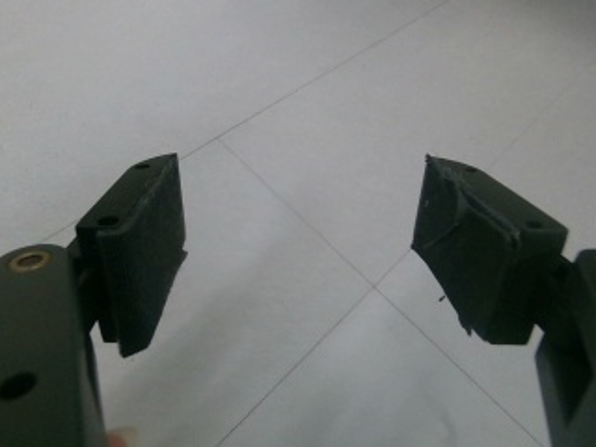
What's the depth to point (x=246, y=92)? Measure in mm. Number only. 195
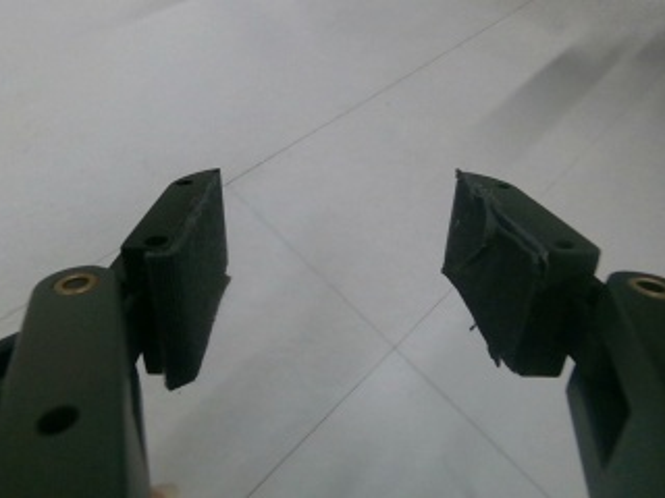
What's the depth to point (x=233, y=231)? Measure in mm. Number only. 172
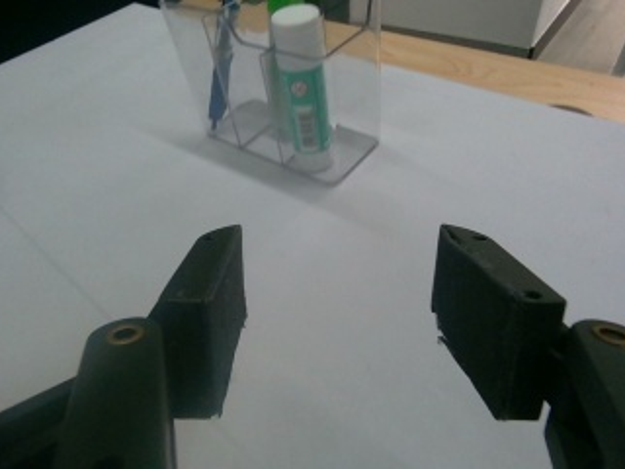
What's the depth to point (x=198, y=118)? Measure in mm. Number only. 350
